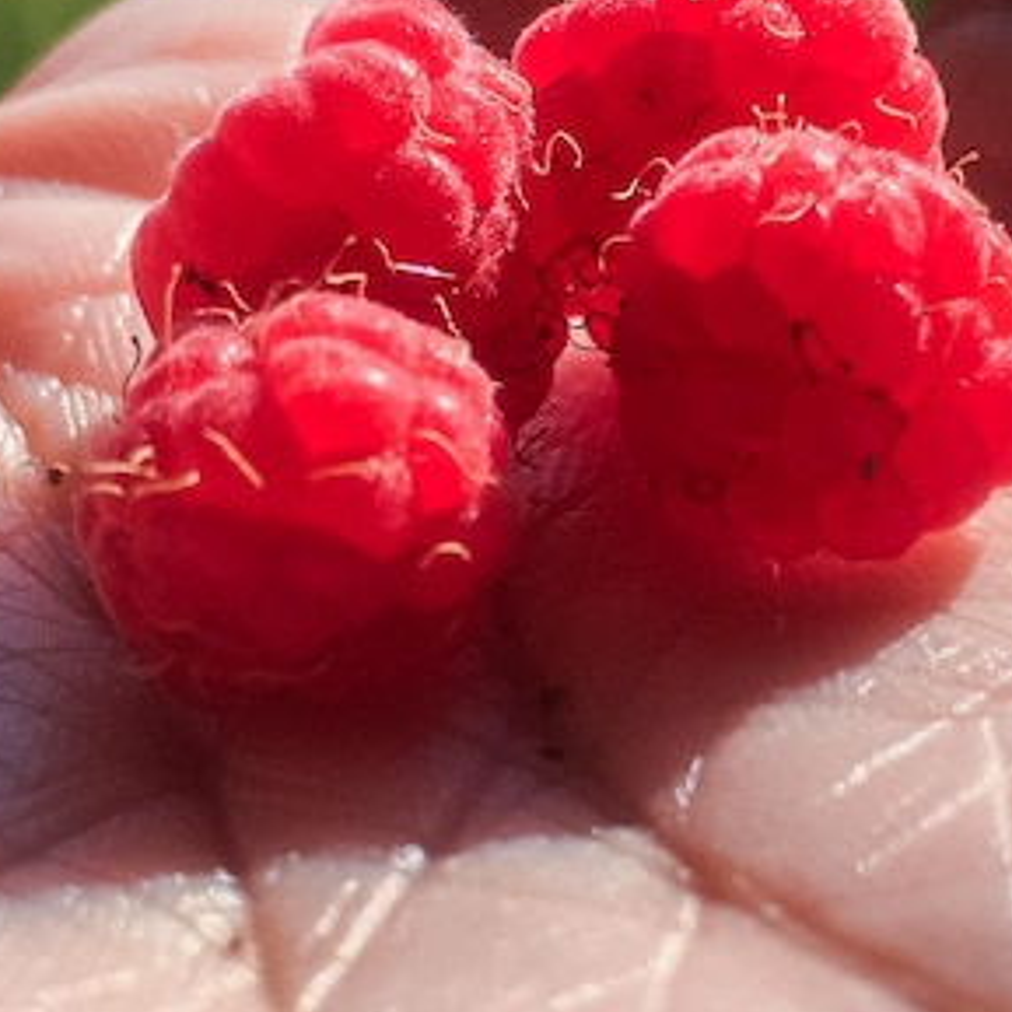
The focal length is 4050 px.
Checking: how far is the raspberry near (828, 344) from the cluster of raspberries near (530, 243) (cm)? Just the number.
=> 1.4
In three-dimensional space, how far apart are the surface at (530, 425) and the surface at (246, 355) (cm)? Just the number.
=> 1.6
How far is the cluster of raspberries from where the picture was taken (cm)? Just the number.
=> 13.9
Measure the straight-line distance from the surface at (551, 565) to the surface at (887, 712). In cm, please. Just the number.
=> 1.4
